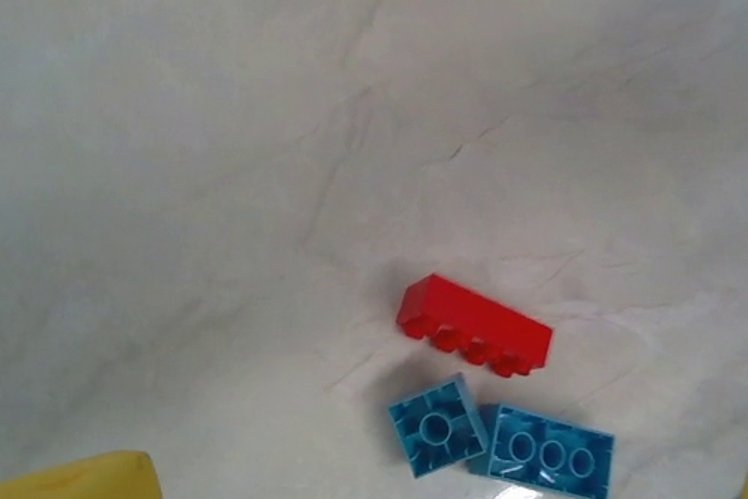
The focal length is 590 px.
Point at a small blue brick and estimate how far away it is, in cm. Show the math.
Pixel: (440, 426)
Endpoints: (424, 392), (454, 462)
Size in the image = sqrt((454 - 424)^2 + (462 - 392)^2) = 76 px
Physical size ≈ 3.1 cm
Depth = focal length * physical size / size in the image = 590 * 3.1 / 76 = 24.1 cm
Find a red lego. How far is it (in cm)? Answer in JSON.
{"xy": [462, 319], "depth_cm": 24.8}
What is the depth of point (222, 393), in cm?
23.1
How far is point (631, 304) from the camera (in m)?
0.328
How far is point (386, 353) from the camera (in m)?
0.263
